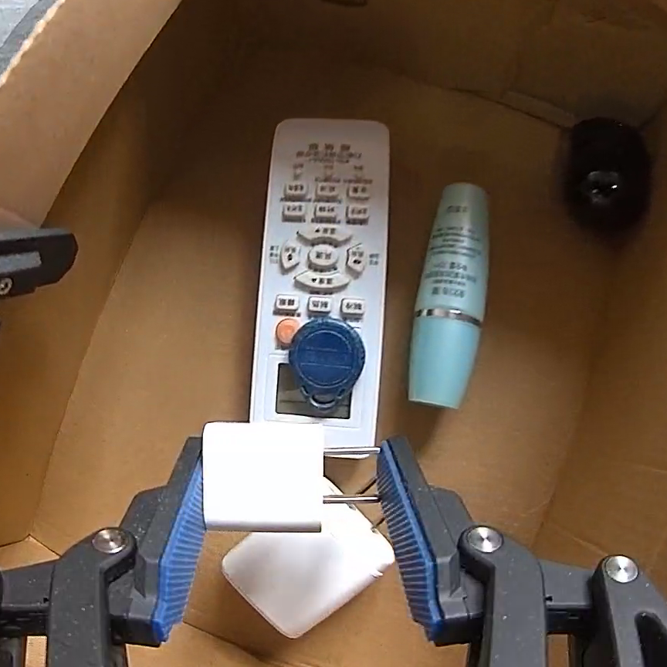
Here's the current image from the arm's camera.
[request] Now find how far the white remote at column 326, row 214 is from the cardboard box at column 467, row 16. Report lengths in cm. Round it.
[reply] ~11 centimeters
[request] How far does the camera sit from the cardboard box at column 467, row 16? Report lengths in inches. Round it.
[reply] ~6 inches
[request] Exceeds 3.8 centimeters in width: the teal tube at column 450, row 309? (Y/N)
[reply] N
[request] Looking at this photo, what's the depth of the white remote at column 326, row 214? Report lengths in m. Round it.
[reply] ~0.17 meters
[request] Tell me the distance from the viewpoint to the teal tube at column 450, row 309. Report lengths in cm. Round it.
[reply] ~16 centimeters
